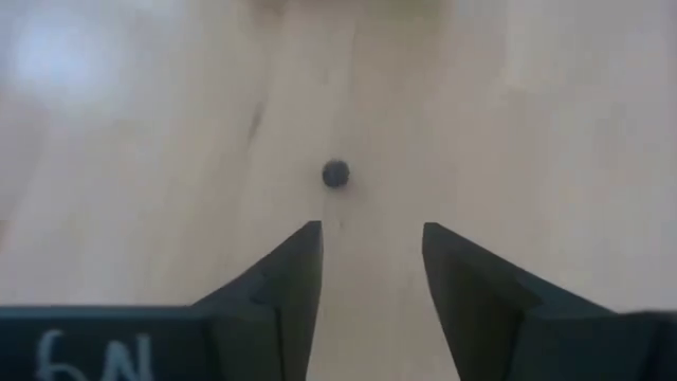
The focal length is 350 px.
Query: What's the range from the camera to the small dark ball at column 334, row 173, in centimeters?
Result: 19.6 cm
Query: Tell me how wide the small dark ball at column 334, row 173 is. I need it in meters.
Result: 0.015 m
